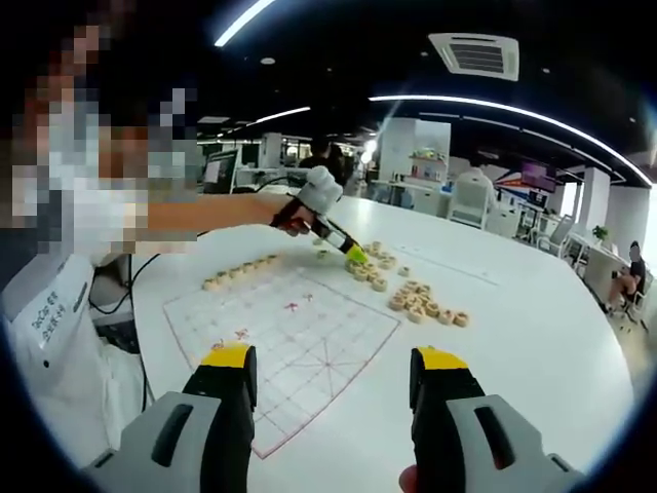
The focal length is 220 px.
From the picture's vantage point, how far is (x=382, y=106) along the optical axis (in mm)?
4392

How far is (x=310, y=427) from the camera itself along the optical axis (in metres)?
0.14

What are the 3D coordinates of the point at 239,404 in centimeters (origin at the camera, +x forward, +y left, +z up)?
(6.1, 3.6, -6.0)

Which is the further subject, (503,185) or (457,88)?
(503,185)

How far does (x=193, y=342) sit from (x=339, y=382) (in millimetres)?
185

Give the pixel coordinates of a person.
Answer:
[72, 267]

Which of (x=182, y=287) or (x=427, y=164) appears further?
(x=427, y=164)

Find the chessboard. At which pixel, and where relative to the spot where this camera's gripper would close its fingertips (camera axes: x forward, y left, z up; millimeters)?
(298, 329), offset (140, 57, -51)

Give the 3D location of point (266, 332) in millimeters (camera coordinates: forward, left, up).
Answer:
(254, 86, -109)

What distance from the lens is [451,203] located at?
7.748 feet

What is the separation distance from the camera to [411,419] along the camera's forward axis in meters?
0.15

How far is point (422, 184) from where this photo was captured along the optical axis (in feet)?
12.16

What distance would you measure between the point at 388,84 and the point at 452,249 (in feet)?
12.56

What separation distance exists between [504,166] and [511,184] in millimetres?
473

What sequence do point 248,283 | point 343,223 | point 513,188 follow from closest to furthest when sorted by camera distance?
point 248,283
point 343,223
point 513,188

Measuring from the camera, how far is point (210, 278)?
33.5cm

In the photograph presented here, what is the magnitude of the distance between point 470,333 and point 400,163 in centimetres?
510.5

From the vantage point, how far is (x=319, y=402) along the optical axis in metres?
0.17

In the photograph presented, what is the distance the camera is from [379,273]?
42.2 centimetres
